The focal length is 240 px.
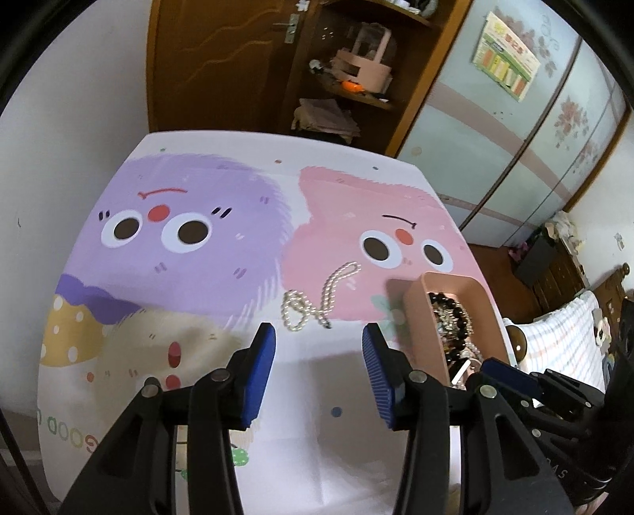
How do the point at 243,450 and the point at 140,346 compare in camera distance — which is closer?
the point at 243,450

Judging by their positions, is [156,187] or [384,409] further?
[156,187]

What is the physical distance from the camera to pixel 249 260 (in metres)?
0.275

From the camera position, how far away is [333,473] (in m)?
0.165

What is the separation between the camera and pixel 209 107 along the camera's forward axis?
1126 mm

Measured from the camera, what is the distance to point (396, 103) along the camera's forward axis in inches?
30.45

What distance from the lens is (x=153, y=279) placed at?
22.7 cm

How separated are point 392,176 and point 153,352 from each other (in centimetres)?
52.2

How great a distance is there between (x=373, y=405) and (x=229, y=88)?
5.074 feet

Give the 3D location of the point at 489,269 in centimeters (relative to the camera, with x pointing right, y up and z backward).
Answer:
(136.0, 0.1, -155.7)

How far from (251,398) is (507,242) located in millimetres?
2419

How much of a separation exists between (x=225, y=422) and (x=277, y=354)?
0.163m

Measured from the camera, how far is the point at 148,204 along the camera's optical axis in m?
0.281

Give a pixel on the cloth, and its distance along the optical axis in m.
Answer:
(190, 284), 0.237 m

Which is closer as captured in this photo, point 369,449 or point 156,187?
point 369,449

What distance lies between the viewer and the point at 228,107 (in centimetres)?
115.7

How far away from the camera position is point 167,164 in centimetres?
33.8

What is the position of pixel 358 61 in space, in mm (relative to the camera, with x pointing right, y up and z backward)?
(167, 806, -679)
